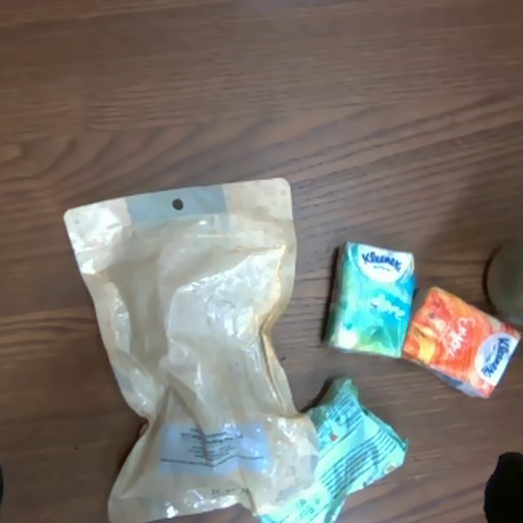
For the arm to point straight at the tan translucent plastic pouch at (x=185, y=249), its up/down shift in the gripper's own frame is 5.3 cm down.
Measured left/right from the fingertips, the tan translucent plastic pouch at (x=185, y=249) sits 3.5 cm left.
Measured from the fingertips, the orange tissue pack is 31.4 cm away.
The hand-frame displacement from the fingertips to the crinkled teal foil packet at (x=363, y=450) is 8.4 cm right, 17.7 cm down and 19.6 cm forward.
